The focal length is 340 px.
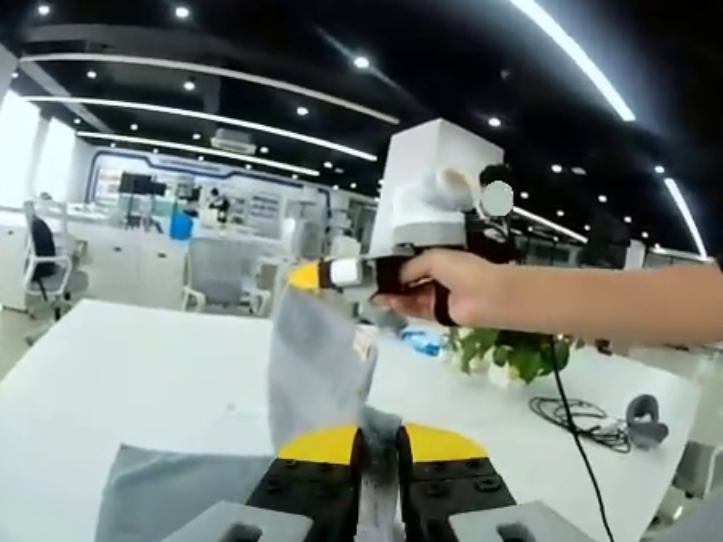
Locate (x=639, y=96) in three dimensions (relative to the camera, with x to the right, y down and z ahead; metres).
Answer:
(2.414, -1.587, 1.953)

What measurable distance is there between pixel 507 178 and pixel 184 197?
5.163m

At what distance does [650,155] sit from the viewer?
2.762 metres

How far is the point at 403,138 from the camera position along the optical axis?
4.272 metres

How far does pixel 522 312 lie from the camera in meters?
0.233

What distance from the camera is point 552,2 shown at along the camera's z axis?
143.5cm

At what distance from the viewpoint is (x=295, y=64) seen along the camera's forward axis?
3203mm

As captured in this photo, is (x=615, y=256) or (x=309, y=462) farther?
(x=615, y=256)

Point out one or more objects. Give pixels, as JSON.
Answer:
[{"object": "white desk", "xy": [87, 395]}]

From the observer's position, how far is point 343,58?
3008mm

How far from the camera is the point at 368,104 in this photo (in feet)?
12.739

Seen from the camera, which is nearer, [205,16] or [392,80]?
[205,16]

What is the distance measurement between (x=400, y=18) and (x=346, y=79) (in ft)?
4.014

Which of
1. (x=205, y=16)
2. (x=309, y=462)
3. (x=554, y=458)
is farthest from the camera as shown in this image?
(x=205, y=16)

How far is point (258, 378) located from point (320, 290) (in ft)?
1.527

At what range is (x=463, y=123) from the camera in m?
3.783

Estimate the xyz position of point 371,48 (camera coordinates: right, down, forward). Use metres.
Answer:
(0.050, -2.146, 2.783)

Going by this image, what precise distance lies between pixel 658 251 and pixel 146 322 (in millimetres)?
6419
